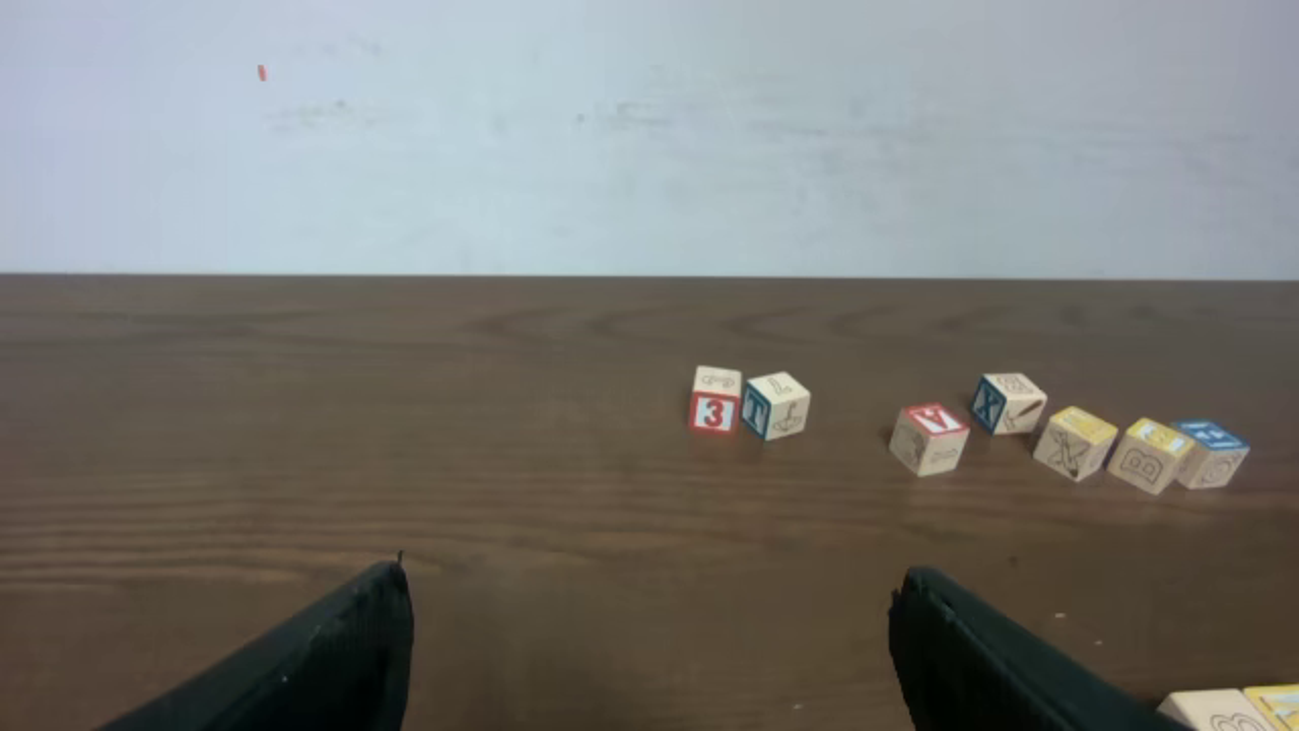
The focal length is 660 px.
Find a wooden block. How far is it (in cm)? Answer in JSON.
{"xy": [778, 399], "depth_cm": 40.1}
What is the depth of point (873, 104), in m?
0.57
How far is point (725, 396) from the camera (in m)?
0.40
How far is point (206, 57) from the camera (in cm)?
48.7
